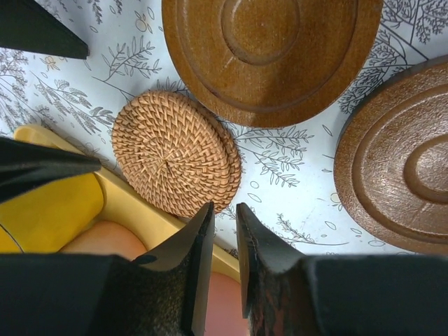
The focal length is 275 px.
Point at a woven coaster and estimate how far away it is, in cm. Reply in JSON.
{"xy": [175, 153], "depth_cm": 19.3}
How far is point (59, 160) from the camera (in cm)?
14.1
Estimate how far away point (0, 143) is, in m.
0.117
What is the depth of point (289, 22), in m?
0.131
